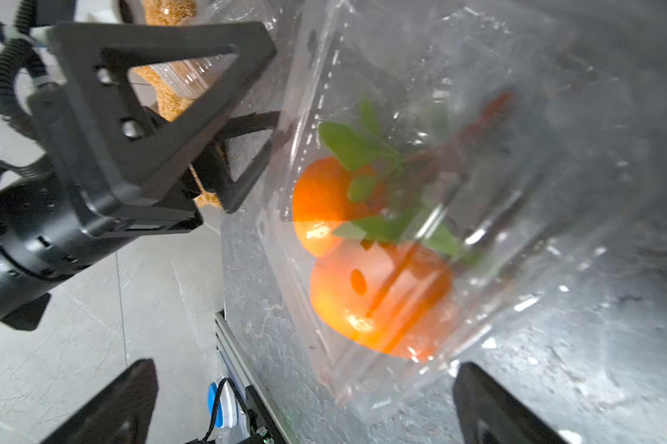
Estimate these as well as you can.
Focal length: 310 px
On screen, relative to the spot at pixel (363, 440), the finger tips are higher.
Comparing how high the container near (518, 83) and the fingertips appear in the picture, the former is higher.
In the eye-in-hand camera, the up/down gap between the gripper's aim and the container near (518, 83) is 7.1 cm up.
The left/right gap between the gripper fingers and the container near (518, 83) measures 8.8 cm to the right.
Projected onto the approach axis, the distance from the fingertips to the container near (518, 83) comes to 7.5 cm.
